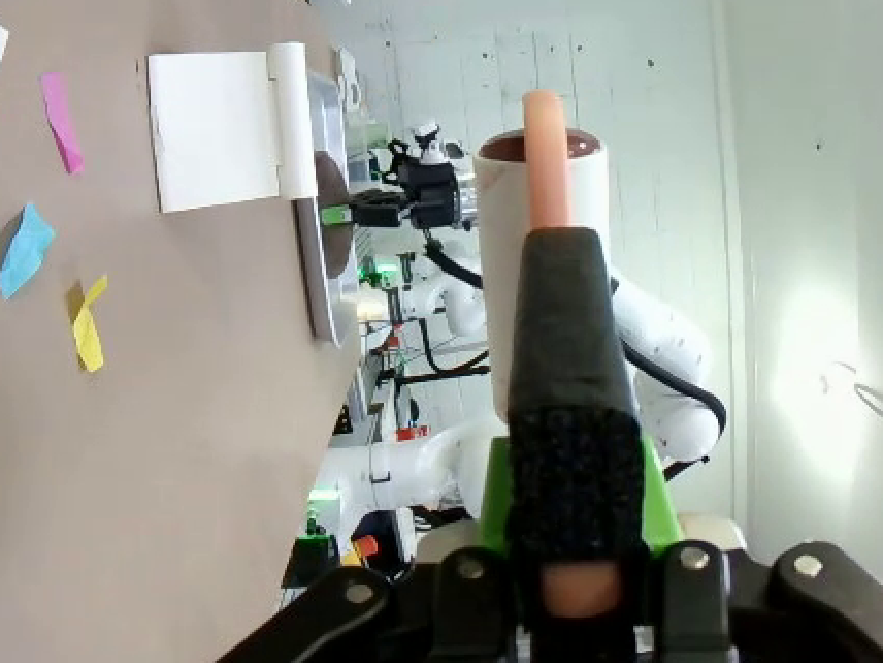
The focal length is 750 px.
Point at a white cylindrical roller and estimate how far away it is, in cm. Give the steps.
Pixel: (287, 56)
Edge pixels: (285, 43), (299, 200)
Size in the image = sqrt((299 - 285)^2 + (200 - 43)^2) = 158 px
Actual size ≈ 10.7 cm
Depth = focal length * actual size / size in the image = 750 * 10.7 / 158 = 50.8 cm
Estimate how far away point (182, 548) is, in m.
0.392
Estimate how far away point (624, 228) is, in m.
4.009
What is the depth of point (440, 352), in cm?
267.6
